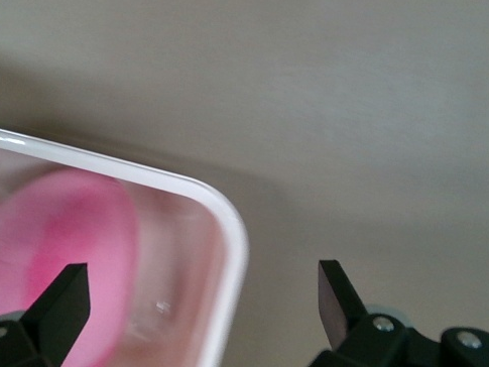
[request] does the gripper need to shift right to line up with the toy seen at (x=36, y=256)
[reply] No.
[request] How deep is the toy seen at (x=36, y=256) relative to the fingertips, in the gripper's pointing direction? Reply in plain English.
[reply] Ignoring sideways offset, the toy seen at (x=36, y=256) is ahead of the fingertips along the tool axis by 143 mm.
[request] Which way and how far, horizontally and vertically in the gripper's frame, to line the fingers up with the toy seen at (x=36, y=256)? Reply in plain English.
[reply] To line the gripper up with the toy seen at (x=36, y=256) in its own frame, it should move 143 mm left and 62 mm down.
